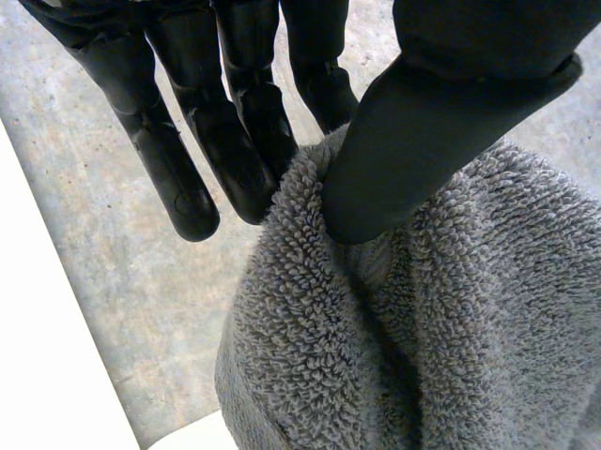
range to the surface at [103, 154] (metres):
0.74
the surface at [174, 364] camera depth (metres):
0.74
camera range to the surface at [69, 124] (metres):
0.73
